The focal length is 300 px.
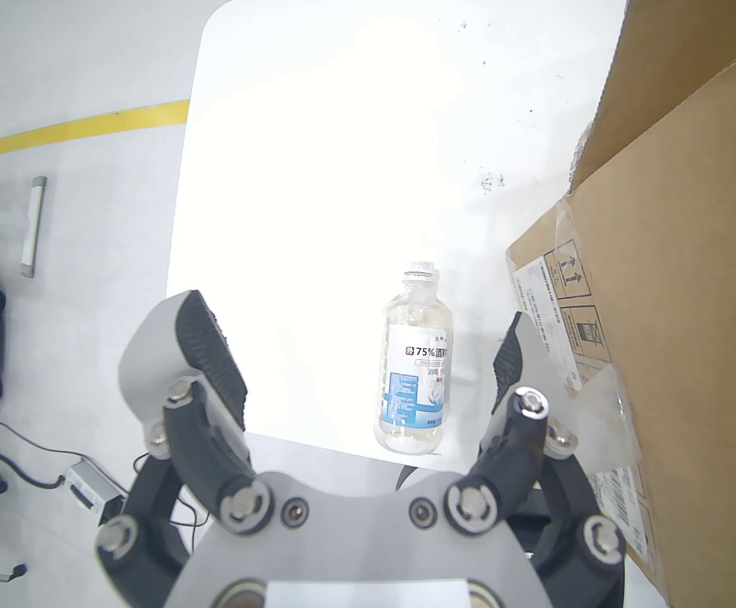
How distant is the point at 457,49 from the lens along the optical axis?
33.4 cm

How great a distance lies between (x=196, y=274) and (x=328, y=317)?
194 millimetres

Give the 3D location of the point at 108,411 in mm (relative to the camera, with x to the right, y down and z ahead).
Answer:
(-1039, 430, 1143)

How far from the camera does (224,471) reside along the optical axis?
64 millimetres

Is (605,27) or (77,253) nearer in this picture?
(605,27)

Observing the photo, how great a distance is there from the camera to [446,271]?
1.082 feet

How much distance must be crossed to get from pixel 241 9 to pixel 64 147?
59.88 inches

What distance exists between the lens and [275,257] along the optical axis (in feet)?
1.216

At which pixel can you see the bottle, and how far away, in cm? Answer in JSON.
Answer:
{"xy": [414, 368], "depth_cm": 26.9}

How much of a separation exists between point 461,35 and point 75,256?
162.8cm

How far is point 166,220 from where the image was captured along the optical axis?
1.126m

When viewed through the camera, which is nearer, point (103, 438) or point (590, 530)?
point (590, 530)

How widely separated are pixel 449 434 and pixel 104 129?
5.814 feet

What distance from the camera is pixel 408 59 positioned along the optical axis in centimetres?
34.5

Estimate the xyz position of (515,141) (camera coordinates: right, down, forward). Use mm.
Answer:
(159, -175, 318)

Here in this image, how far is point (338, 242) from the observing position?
0.355 metres

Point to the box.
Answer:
(682, 317)

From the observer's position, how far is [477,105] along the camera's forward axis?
0.328m

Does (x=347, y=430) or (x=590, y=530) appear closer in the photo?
(x=590, y=530)
